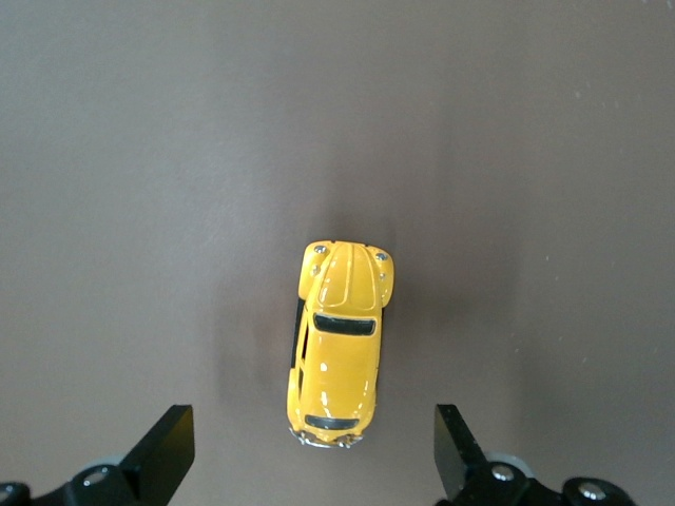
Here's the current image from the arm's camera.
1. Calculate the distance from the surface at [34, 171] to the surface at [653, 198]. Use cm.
approx. 33.6 centimetres
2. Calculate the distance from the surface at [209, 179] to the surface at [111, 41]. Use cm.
approx. 8.2 centimetres
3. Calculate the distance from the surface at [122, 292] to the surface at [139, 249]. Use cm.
approx. 2.5 centimetres
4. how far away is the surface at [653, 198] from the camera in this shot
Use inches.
approx. 9.2 inches
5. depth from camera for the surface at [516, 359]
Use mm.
approx. 236 millimetres
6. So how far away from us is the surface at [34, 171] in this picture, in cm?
approx. 20.5 centimetres
